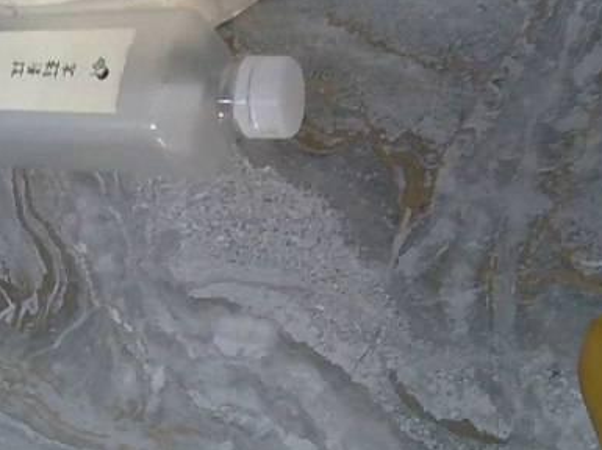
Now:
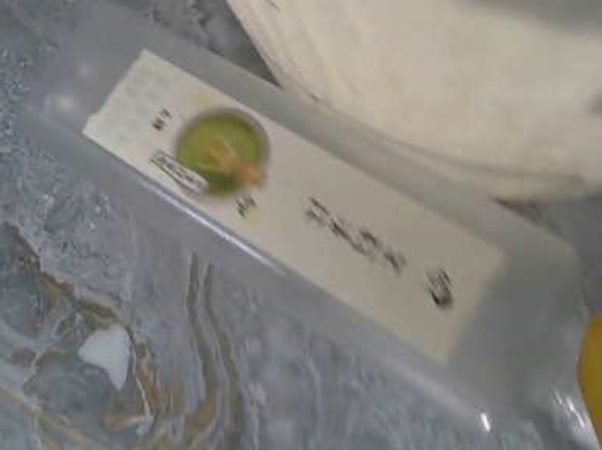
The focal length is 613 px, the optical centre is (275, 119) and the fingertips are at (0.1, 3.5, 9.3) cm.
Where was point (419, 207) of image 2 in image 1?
[78, 30]
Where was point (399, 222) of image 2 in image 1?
[69, 46]
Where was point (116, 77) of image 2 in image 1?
out of view
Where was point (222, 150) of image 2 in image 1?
out of view
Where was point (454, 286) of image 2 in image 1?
[108, 62]
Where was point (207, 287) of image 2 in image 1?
[27, 198]
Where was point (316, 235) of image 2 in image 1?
[19, 81]
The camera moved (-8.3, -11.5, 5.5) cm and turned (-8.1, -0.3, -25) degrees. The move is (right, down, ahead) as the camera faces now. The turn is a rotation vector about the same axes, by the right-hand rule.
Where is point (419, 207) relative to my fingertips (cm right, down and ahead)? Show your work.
Match in image 1: (78, 30)
Lens distortion: small
Without the rotation = (78, 30) rotated by (8.1, 0.3, 25) degrees = (151, -137)
Disparity in y = -137 - 207 = -344 px
Pixels from centre = -137 - 119 = -256 px
Depth = (focal length * move down - pixels from centre * move ahead) / disparity = (613 * (-11.5) - (-256) * 5.5) / (-344) = (-7049.5 - (-1408)) / (-344) = -5641.5 / (-344) = 16.4 cm
Right of the camera = (x - centre x) * depth / focal length = (419 - 275) * 16.4 / 613 = 3.9 cm
Down from the camera = (y - centre y) * depth / focal length = (207 - 119) * 16.4 / 613 = 2.4 cm
Offset = (right, down, depth) - fingertips = (3.9, 2.4, 16.4) - (0.1, 3.5, 9.3) = (3.8, -1.1, 7.1) cm
Between the fingers? no
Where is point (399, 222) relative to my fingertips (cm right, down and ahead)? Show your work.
Match in image 1: (69, 46)
Lens distortion: small
Without the rotation = (69, 46) rotated by (8.1, 0.3, 25) degrees = (136, -125)
Disparity in y = -125 - 222 = -347 px
Pixels from centre = -125 - 119 = -244 px
Depth = (focal length * move down - pixels from centre * move ahead) / disparity = (613 * (-11.5) - (-244) * 5.5) / (-347) = (-7049.5 - (-1342)) / (-347) = -5707.5 / (-347) = 16.4 cm
Right of the camera = (x - centre x) * depth / focal length = (399 - 275) * 16.4 / 613 = 3.3 cm
Down from the camera = (y - centre y) * depth / focal length = (222 - 119) * 16.4 / 613 = 2.8 cm
Offset = (right, down, depth) - fingertips = (3.3, 2.8, 16.4) - (0.1, 3.5, 9.3) = (3.2, -0.7, 7.1) cm
Between the fingers? no
